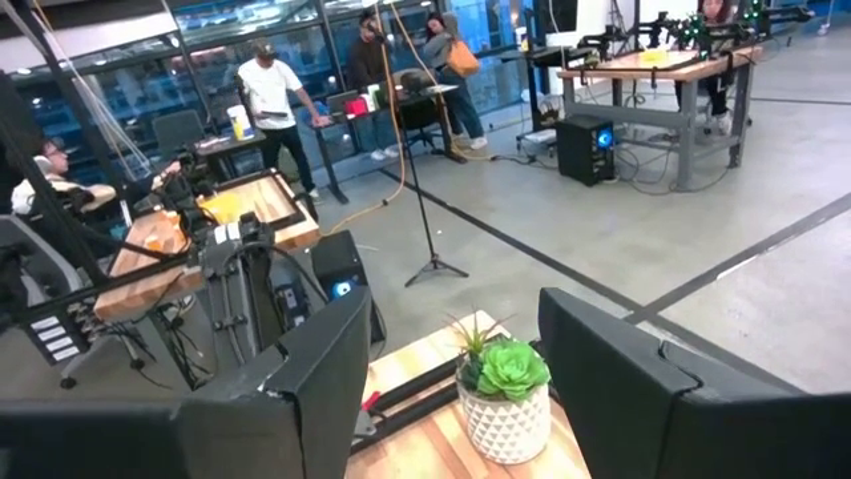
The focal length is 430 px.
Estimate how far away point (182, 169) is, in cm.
202.1
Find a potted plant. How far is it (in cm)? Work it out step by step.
Location: (503, 373)
Endpoints: (459, 391), (547, 391)
Apparent size = 547 − 459 = 88 px
Real size ≈ 12.3 cm
Distance = focal length × real size ÷ apparent size = 430 × 12.3 ÷ 88 = 60.1 cm
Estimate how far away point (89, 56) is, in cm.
452.2
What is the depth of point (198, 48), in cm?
463.0
